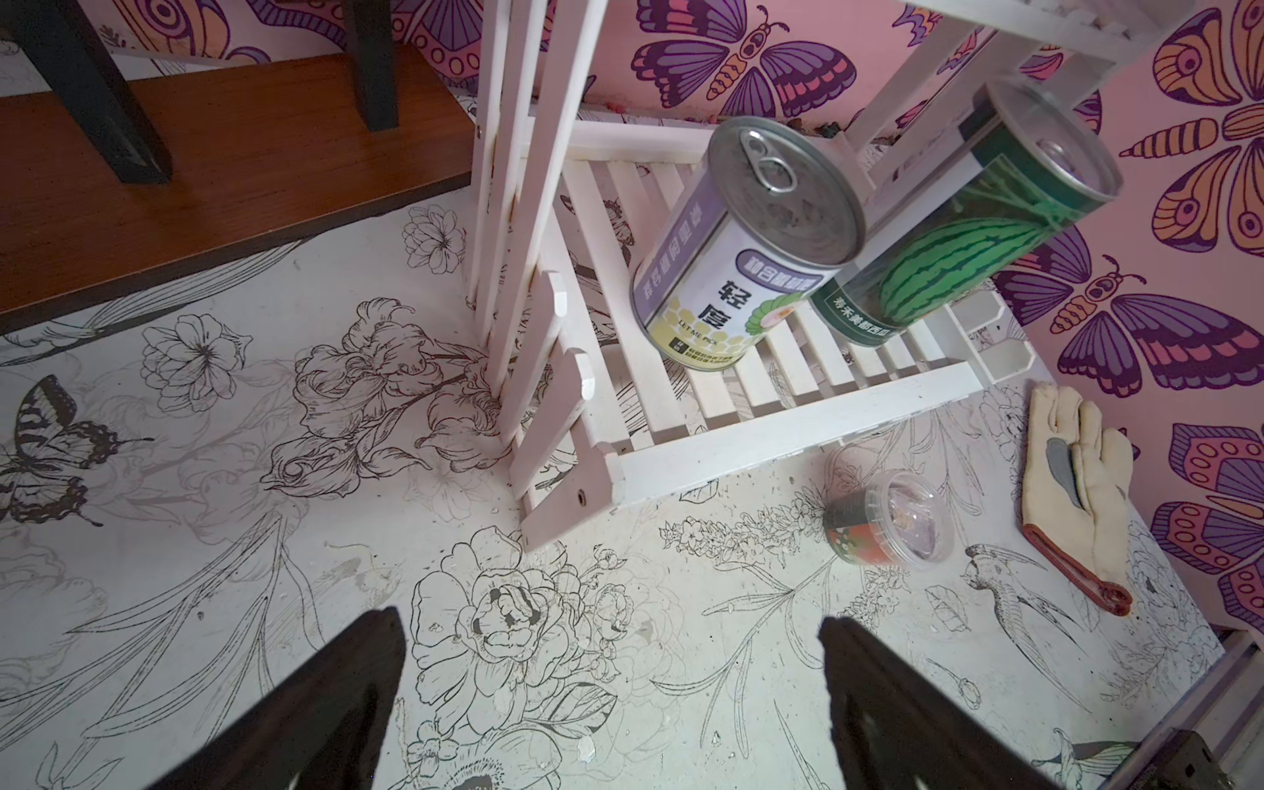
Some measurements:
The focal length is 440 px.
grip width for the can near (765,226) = 6.4 cm.
